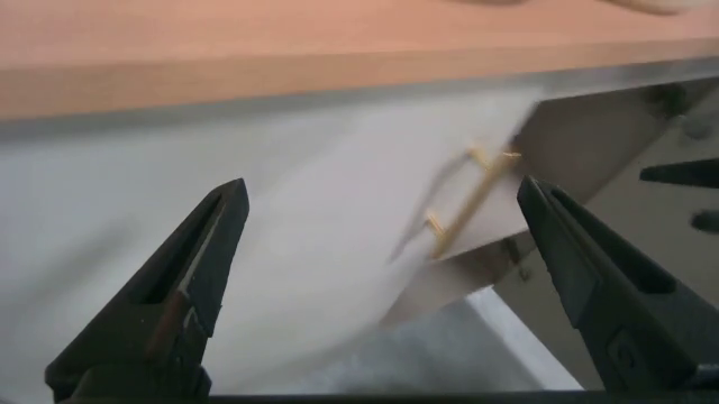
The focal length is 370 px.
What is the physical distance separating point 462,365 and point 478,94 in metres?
0.775

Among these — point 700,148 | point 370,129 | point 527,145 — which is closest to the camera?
point 370,129

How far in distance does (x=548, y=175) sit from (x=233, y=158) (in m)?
0.653

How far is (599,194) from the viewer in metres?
0.601

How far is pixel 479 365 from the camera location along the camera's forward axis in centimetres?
85.4

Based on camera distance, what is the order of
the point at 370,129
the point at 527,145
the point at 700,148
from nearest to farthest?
the point at 370,129
the point at 700,148
the point at 527,145

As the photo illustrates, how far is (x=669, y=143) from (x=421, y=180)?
44.8cm

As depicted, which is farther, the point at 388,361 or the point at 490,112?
the point at 388,361

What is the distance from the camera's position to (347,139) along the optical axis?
0.671ft

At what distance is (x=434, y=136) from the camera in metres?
0.239

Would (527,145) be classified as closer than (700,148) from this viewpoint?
No

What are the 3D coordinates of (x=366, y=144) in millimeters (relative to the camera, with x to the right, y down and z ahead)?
(5, -37, 215)

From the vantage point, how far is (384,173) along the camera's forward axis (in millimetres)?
248

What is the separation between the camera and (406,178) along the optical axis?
0.872 feet

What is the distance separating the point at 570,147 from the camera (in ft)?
2.050

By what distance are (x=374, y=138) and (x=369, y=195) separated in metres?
0.056

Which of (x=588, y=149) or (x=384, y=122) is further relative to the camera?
(x=588, y=149)

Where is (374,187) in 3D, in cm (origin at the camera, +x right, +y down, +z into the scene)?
(1.2, -1.3, 25.6)

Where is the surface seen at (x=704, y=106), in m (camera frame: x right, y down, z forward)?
(0.443, -0.128, 0.457)

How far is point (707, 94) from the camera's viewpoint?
45.4 cm

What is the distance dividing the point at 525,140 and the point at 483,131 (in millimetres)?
501

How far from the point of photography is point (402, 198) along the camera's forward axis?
0.941 feet

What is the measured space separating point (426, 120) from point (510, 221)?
43.0cm
